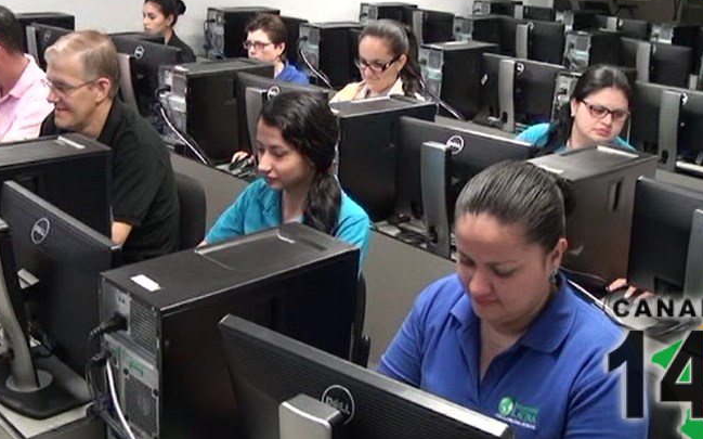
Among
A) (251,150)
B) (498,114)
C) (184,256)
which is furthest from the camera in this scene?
(498,114)

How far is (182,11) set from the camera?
18.6 feet

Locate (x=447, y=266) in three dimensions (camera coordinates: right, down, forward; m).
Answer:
(0.28, 0.13, 2.39)

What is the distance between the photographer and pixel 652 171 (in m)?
2.28

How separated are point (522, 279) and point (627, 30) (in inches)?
253

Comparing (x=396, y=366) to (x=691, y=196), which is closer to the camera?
(x=396, y=366)

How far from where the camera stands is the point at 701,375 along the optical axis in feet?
6.06

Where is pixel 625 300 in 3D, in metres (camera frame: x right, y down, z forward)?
(0.69, 0.21, 2.13)

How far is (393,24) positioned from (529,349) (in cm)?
240

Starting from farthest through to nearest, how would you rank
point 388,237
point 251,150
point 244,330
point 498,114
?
point 498,114 → point 251,150 → point 388,237 → point 244,330

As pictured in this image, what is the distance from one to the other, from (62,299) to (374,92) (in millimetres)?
2151

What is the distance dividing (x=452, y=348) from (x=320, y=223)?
0.65m

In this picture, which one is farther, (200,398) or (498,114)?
(498,114)

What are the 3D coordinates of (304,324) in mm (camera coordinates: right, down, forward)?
(-78, 176, 1397)

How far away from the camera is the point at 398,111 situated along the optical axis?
2.74 metres

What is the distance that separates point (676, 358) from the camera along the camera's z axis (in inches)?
73.9

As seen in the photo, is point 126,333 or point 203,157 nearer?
point 126,333

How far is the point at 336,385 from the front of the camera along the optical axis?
995mm

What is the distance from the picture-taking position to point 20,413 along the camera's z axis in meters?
1.56

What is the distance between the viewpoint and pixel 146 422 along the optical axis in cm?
130

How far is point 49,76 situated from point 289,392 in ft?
4.90

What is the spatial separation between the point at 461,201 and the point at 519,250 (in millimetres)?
117

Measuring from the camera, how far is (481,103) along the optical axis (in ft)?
14.5
